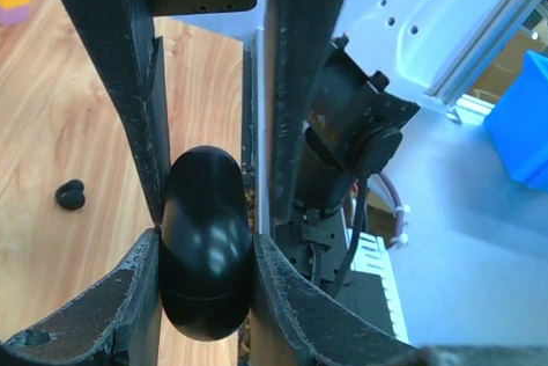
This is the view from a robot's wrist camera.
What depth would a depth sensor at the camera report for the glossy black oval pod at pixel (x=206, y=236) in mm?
123
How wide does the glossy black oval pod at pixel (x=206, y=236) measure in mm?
23
